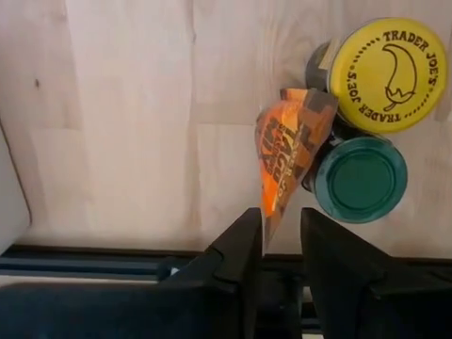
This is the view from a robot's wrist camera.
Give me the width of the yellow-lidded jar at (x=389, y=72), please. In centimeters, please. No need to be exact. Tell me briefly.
5 cm wide.
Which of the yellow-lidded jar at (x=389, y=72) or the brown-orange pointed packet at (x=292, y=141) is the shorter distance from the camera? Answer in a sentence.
It looks like the yellow-lidded jar is nearer.
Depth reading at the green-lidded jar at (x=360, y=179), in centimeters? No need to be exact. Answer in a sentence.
It's about 14 cm away.
